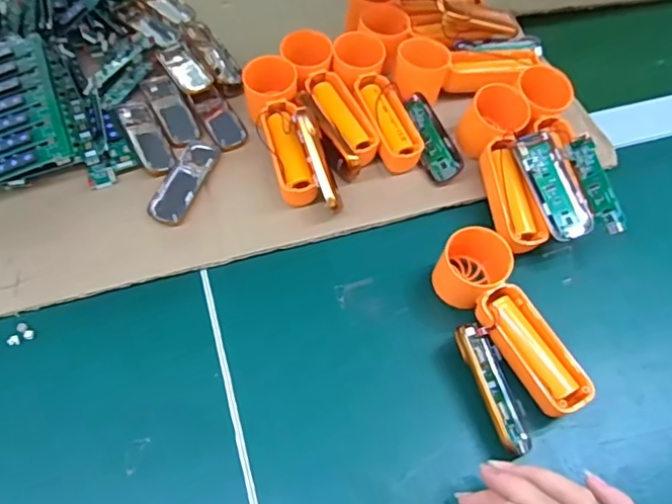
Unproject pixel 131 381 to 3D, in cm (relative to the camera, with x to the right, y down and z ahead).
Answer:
(-13.7, 8.6, 37.0)

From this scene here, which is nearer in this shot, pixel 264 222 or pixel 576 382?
pixel 576 382

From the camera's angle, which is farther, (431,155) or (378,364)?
(431,155)

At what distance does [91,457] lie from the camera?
342 millimetres

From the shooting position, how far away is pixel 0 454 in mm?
339

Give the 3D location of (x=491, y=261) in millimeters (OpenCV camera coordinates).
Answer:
(112, 7, 423)

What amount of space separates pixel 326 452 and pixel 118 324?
0.548 feet

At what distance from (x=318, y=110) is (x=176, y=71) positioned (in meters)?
0.136

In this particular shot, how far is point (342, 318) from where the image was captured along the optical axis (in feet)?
1.312

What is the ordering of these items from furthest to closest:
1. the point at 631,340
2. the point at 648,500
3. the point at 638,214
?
the point at 638,214, the point at 631,340, the point at 648,500

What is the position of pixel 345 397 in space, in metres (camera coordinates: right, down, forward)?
(0.006, 0.096, 0.375)

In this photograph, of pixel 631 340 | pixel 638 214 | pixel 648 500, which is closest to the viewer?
pixel 648 500

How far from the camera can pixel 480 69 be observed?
0.481 meters

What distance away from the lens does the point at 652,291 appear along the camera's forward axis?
0.428 m

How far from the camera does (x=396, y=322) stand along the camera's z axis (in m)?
0.400

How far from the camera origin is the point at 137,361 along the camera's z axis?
37.7 cm

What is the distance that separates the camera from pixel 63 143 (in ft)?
1.390

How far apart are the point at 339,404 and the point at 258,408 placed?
53 mm

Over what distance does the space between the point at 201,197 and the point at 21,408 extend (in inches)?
7.59

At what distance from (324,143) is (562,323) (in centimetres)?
21.7

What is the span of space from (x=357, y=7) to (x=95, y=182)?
27.3 cm

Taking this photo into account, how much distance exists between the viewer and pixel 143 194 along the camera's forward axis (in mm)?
429

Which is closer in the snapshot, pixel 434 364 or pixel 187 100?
pixel 434 364
